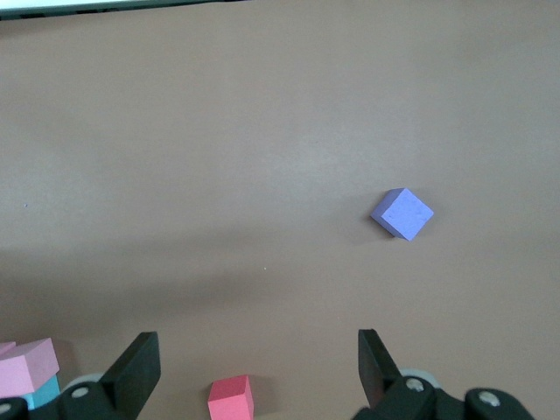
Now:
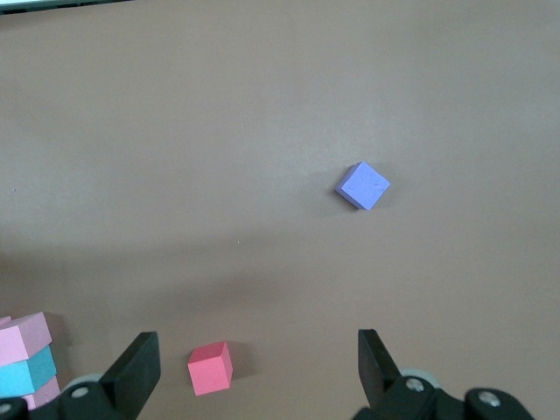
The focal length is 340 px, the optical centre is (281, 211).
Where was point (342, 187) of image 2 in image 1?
[382, 215]
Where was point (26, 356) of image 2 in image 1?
[32, 389]
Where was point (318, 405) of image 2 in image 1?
out of view
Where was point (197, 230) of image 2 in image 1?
[221, 255]
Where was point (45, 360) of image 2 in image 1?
[51, 391]
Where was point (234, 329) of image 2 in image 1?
[256, 362]
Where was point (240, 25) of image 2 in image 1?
[274, 37]
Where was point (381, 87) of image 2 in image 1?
[422, 108]
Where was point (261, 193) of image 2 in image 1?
[291, 217]
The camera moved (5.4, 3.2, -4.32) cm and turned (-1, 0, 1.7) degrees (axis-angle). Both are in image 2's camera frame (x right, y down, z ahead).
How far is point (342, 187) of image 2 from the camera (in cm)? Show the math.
Match in image 1: (382, 215)
Lens distortion: small
Without the rotation = (382, 215) rotated by (1, 0, -1.7) degrees = (382, 206)
Shift in x = 382 - 342 = 40 px
Pixels from centre = 382 - 281 = 101 px
Depth = (focal length * move right - pixels from centre * move ahead) / shift = (340 * 5.4 - 101 * (-4.32)) / 40 = (1836 - (-436.32)) / 40 = 2272.32 / 40 = 56.8 cm
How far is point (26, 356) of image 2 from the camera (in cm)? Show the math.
Match in image 1: (32, 389)
Lens distortion: small
Without the rotation = (32, 389) rotated by (1, 0, -1.7) degrees = (40, 389)
Shift in y = 389 - 356 = 33 px
Pixels from centre = 389 - 211 = 178 px
Depth = (focal length * move down - pixels from centre * move ahead) / shift = (340 * 3.2 - 178 * (-4.32)) / 33 = (1088 - (-768.96)) / 33 = 1856.96 / 33 = 56.3 cm
